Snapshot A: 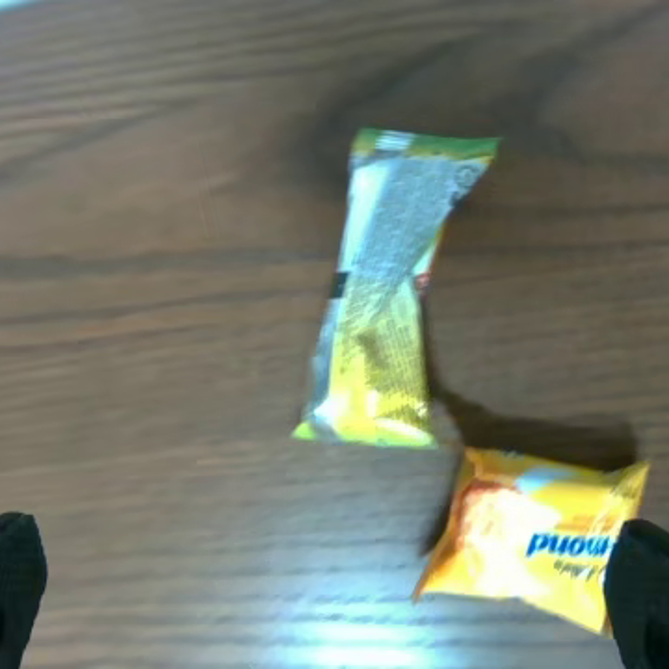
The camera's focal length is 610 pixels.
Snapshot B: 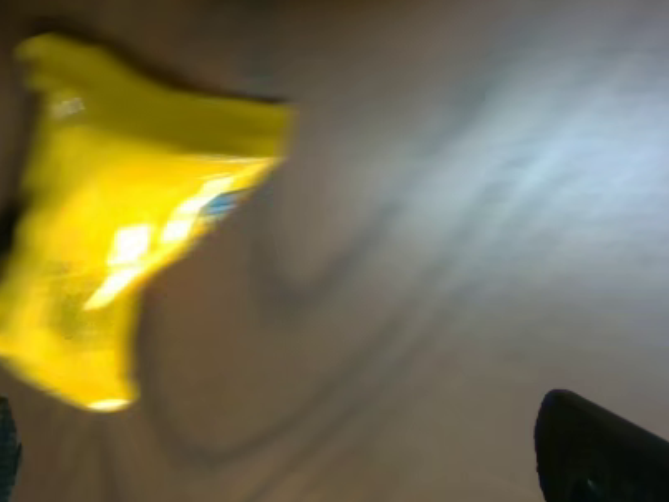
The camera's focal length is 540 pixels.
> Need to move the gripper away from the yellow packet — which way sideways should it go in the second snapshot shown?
Right.
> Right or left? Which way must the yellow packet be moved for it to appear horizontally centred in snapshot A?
Left.
